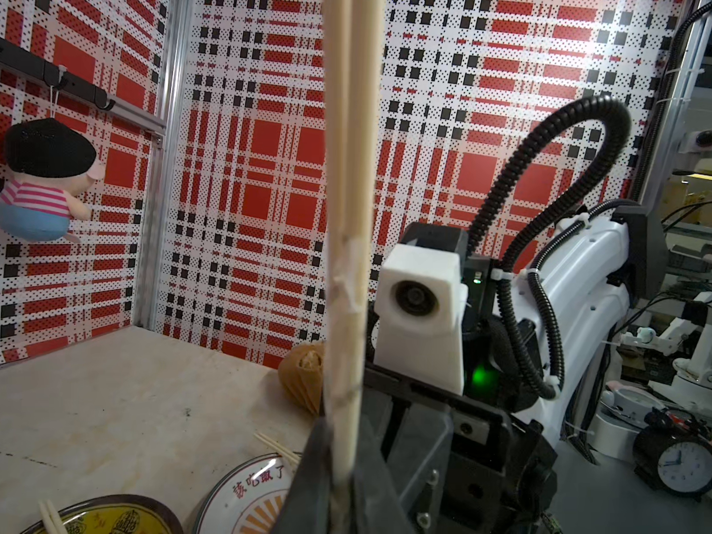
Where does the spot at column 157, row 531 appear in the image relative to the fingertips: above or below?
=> Below.
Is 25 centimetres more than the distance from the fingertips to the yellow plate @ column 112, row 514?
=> Nope.
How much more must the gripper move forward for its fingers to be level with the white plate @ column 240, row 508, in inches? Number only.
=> 4.7
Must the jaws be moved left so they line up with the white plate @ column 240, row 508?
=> Yep.
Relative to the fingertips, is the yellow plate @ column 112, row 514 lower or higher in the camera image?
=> Lower.
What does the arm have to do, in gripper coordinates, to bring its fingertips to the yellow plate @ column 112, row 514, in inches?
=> left 8.7; down 9.9; forward 3.8
